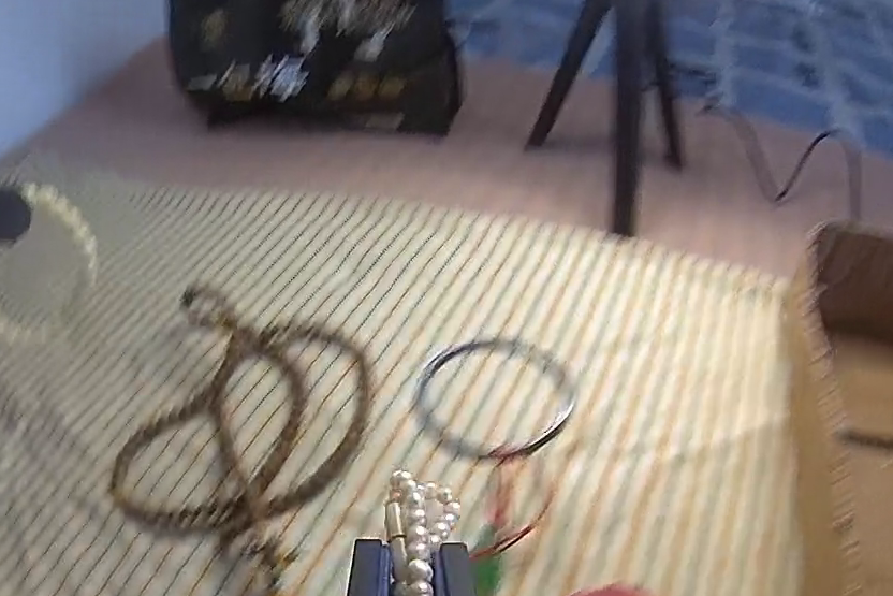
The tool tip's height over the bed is 11 centimetres.
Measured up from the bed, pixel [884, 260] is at 5 centimetres.
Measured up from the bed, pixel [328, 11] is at 9 centimetres.
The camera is 23 centimetres above the bed.
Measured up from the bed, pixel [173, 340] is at 0 centimetres.
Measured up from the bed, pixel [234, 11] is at 10 centimetres.
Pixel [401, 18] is 9 centimetres above the bed.
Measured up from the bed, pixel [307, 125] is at 0 centimetres.
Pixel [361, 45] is 7 centimetres above the bed.
